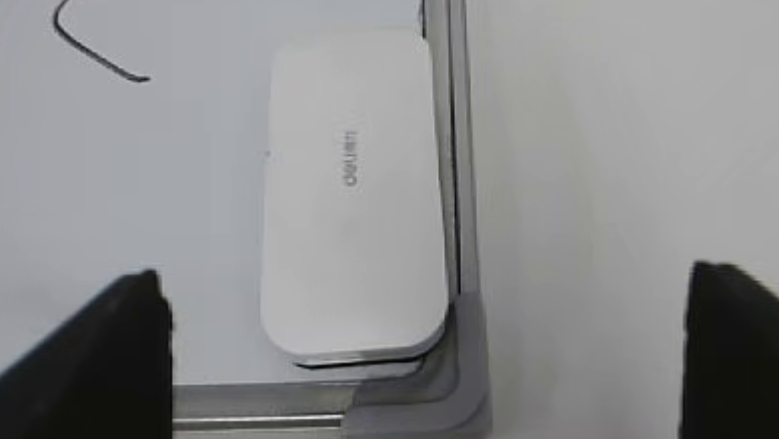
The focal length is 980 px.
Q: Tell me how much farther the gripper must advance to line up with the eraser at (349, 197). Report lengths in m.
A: 0.202 m.
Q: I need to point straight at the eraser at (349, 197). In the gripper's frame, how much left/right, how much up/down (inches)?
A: Left 0.9 in; down 3.6 in.
